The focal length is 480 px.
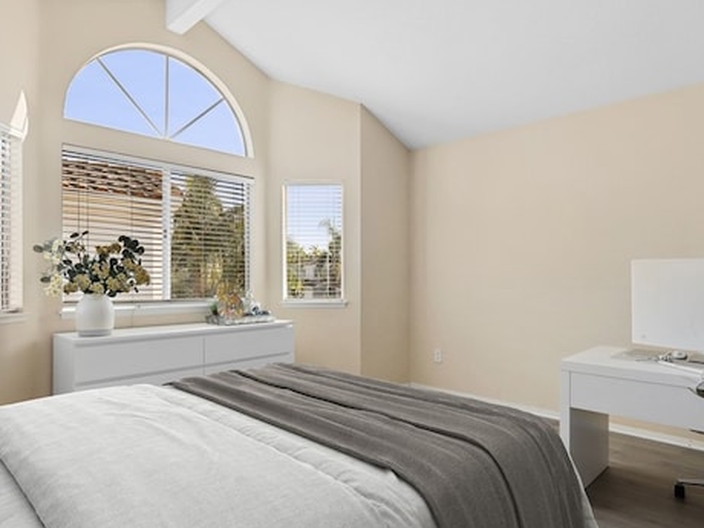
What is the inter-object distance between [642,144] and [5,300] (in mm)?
4251

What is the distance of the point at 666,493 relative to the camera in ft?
7.89

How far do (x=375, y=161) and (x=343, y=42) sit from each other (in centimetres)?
112

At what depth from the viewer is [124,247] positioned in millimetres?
3293

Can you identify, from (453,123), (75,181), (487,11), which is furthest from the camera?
(453,123)

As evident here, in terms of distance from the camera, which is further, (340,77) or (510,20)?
(340,77)

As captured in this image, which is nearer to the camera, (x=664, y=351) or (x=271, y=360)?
(x=664, y=351)

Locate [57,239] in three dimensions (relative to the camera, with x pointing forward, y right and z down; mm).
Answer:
(3102, -1824, -150)

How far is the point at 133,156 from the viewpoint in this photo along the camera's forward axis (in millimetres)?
3719

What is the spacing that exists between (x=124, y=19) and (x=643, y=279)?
387 centimetres

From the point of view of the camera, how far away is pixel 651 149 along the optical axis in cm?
319

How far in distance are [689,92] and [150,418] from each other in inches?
140

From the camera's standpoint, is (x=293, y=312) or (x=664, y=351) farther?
(x=293, y=312)

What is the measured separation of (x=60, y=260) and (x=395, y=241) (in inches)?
106

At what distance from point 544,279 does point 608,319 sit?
560 mm

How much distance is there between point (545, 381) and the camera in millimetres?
3689

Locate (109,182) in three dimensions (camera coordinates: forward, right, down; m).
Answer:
(3.63, -1.76, -0.59)

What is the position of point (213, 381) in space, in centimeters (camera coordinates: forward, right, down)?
(207, -58, 50)

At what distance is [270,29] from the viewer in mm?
3771

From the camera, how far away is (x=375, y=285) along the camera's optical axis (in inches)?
173

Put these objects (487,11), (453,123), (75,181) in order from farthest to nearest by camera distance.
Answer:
(453,123)
(75,181)
(487,11)

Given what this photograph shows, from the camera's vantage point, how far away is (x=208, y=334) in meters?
3.43

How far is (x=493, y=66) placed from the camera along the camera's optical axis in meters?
3.36
